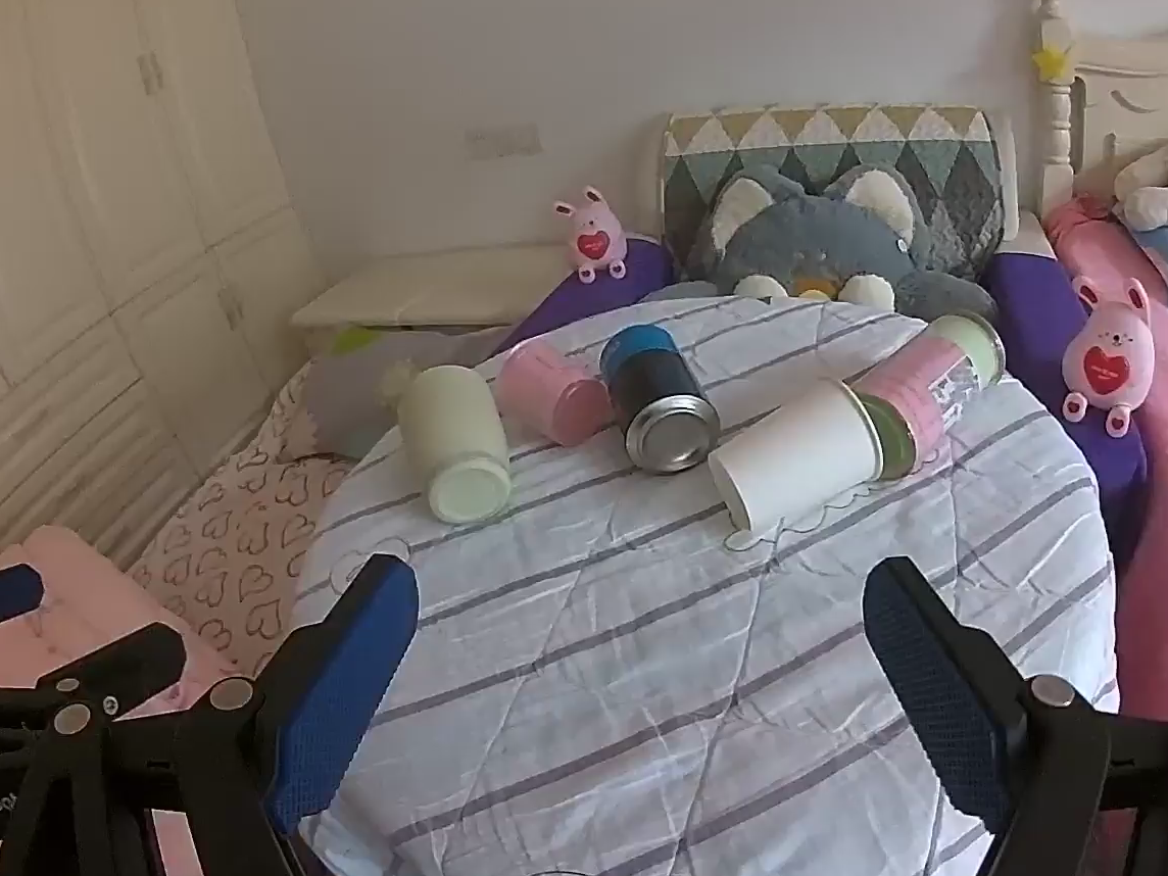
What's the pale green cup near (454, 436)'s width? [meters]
0.068 meters.
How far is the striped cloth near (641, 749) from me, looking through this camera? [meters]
0.260 meters.
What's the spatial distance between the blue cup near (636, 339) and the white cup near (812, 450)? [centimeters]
17.4 centimeters.
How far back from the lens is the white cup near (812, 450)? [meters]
0.346 meters.
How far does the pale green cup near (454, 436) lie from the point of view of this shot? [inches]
15.9 inches.
